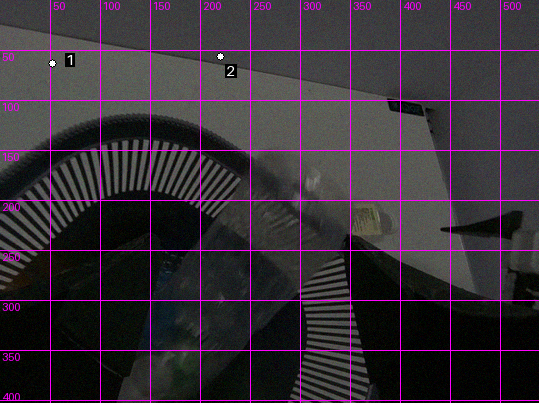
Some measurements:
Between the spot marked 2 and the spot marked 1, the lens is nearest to the spot marked 1.
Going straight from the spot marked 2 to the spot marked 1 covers 254 mm.
